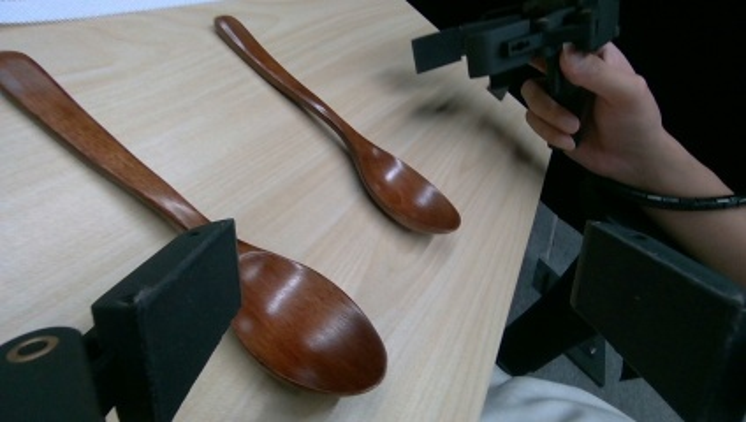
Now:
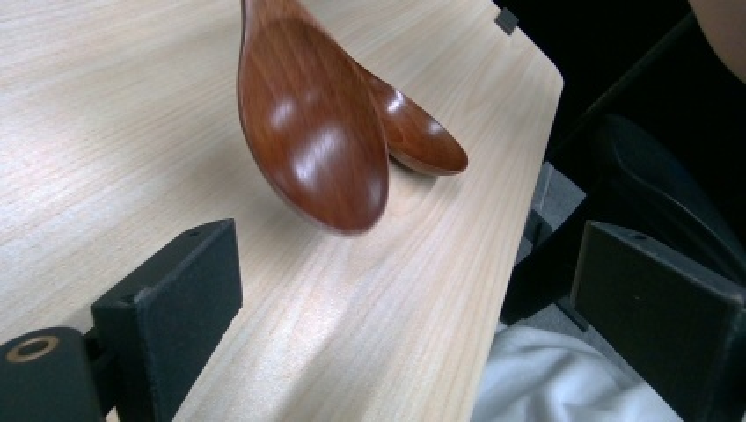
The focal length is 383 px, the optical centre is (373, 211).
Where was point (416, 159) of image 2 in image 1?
[413, 219]
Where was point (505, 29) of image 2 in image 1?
[497, 95]
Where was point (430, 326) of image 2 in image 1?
[427, 375]
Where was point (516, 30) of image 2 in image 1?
[507, 96]
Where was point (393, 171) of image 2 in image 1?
[392, 230]
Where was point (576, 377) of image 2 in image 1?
out of view
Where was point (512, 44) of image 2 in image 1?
[503, 109]
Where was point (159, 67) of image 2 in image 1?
[191, 147]
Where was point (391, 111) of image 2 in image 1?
[390, 177]
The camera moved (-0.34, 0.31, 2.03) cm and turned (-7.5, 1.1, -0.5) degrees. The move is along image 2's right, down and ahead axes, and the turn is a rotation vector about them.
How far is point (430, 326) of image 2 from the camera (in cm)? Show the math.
In image 1: (427, 375)
Lens distortion: small
With the camera's turn undone = (427, 375) rotated by (7.5, -1.1, 0.5) degrees = (416, 319)
Disparity in x = 416 - 430 = -14 px
Pixels from centre = 416 - 373 = 43 px
Depth = (focal length · move right - pixels from centre · move ahead) / disparity = (383 · (-0.34) - 43 · 2.03) / (-14) = (-130.22 - 87.29) / (-14) = -217.51 / (-14) = 15.5 cm
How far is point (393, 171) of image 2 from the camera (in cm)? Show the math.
In image 1: (392, 230)
Lens distortion: small
With the camera's turn undone = (392, 230) rotated by (7.5, -1.1, 0.5) degrees = (385, 180)
Disparity in y = 180 - 171 = 9 px, too small to triangulate
Estimated depth ≈ 18.6 cm
